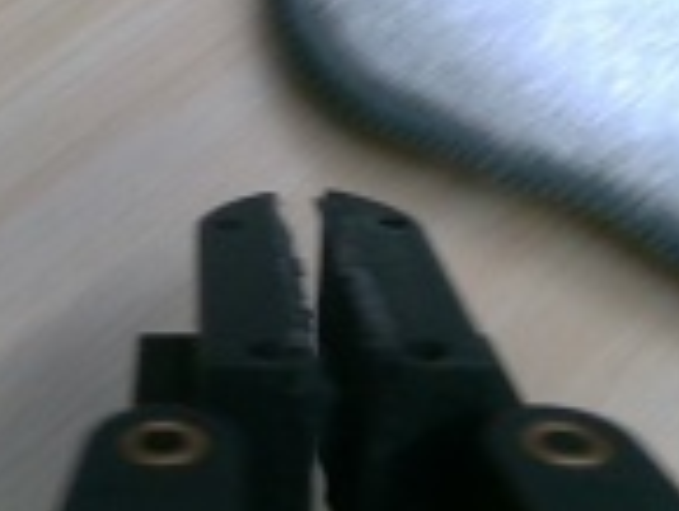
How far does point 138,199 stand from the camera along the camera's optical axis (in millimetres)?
137

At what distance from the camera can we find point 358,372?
0.269 feet

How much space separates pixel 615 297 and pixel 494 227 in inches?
0.75

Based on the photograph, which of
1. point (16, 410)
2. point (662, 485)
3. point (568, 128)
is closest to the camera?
point (662, 485)

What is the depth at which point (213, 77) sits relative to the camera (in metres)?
0.148

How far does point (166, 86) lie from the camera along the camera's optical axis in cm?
14.6

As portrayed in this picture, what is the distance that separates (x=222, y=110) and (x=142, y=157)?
0.046 feet

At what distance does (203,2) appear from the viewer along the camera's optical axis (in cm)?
15.4

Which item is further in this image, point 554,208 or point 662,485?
point 554,208

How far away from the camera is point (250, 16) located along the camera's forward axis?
0.154m

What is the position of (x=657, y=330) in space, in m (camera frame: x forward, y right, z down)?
(0.146, 0.043, 0.010)

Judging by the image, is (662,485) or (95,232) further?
(95,232)

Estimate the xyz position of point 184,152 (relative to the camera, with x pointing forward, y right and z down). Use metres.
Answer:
(0.142, -0.022, -0.015)

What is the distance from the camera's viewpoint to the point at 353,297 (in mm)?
87

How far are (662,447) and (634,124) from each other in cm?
4.3

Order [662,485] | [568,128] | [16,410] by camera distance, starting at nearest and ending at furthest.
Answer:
[662,485]
[16,410]
[568,128]

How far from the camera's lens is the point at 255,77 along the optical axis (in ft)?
0.491

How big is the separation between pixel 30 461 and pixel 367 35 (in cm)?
7.4

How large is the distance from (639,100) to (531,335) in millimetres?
36

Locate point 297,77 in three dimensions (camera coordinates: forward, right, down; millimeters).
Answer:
(151, -7, -27)

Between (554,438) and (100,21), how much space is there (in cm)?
10.2

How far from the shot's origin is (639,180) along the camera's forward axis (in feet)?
0.468
